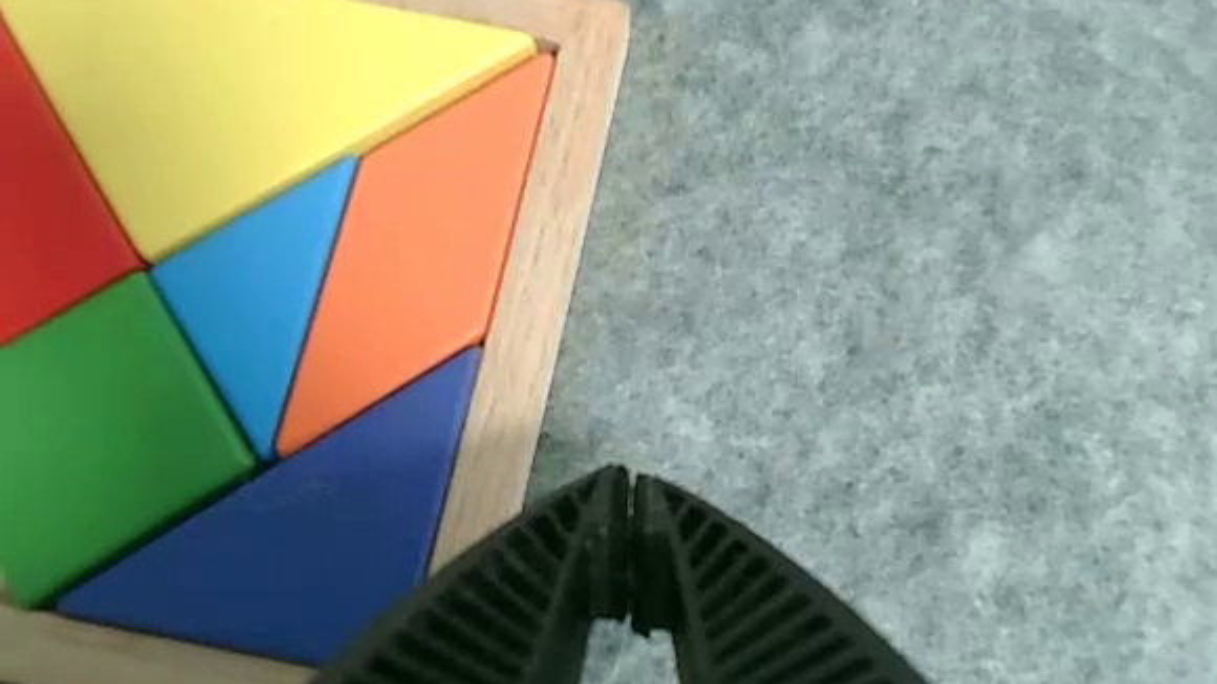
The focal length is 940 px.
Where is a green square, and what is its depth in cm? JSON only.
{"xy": [93, 441], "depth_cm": 13.4}
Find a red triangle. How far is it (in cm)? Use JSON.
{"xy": [43, 233], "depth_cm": 14.1}
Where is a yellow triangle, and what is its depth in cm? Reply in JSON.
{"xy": [233, 87], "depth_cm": 14.9}
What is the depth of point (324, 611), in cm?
13.1
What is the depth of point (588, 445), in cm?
14.8
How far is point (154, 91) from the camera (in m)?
0.148
